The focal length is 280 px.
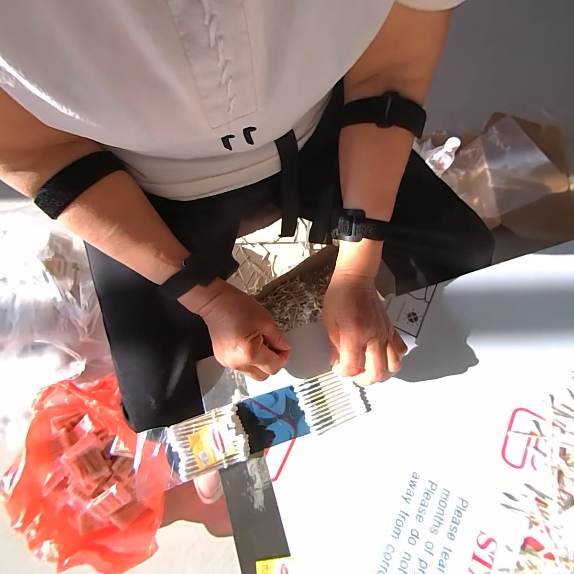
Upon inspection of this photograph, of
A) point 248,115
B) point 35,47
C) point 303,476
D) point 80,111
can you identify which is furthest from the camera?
point 303,476

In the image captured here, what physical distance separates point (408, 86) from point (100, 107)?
0.243 metres

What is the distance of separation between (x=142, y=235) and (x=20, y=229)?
0.612 metres

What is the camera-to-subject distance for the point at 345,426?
13.37 inches

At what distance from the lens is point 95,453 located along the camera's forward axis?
63.8 centimetres

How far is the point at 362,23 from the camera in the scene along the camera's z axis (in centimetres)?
16.8

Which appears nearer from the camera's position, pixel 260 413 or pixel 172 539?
pixel 260 413

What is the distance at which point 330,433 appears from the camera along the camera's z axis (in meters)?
0.338

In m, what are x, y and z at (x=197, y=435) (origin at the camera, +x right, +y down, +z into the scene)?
(-0.104, 0.172, 0.321)

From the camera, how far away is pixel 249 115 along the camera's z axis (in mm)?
185

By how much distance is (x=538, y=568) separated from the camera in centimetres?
29.8

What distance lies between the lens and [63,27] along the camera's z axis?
0.124 meters

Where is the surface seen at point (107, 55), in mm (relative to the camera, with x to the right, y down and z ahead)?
(-88, -114, 137)

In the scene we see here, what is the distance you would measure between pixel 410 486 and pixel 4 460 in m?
1.057

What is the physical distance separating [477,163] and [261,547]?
1.097m

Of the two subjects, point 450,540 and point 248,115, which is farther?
point 450,540

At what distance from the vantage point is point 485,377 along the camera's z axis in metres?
0.360

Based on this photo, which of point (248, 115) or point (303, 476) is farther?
point (303, 476)

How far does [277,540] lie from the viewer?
311 mm

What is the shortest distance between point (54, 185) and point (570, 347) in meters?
0.606

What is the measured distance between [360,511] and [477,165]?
100.4cm

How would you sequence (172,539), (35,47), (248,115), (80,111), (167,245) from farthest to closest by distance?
(172,539) > (167,245) > (248,115) > (80,111) > (35,47)

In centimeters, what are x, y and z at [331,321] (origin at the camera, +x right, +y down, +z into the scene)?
(5.2, 4.0, 32.4)
